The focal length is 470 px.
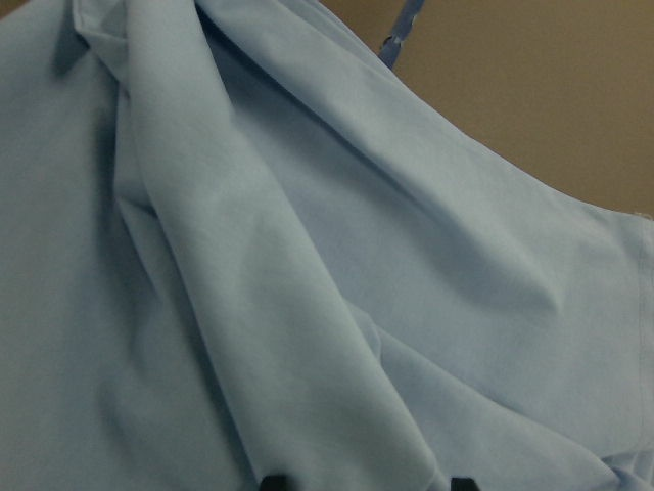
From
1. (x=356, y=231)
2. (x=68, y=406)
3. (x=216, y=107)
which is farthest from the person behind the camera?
(x=356, y=231)

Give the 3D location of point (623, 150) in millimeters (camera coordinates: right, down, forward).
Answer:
(186, -58, 296)

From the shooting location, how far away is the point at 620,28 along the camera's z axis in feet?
1.139

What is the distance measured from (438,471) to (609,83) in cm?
28.5

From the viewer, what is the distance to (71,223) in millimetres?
171

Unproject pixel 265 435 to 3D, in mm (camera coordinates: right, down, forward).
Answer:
(-20, 61, 152)

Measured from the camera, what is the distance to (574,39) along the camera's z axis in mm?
321

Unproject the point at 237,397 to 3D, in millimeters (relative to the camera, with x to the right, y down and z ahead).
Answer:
(-29, 50, 153)

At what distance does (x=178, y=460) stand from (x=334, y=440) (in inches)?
2.02

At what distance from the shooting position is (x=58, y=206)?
0.172 meters

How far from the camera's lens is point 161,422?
0.155 m

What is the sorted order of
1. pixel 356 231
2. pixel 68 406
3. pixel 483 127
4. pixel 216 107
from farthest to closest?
pixel 483 127 → pixel 356 231 → pixel 216 107 → pixel 68 406

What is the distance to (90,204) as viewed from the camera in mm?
175

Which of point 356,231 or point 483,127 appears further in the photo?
point 483,127

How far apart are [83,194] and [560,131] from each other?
257mm

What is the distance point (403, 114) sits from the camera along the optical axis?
0.226 m

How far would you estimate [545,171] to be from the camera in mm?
265

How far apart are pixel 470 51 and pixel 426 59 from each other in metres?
0.035

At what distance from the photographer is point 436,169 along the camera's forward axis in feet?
0.744

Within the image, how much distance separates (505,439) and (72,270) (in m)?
0.179

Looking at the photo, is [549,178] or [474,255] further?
[549,178]

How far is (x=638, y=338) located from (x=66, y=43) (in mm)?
298
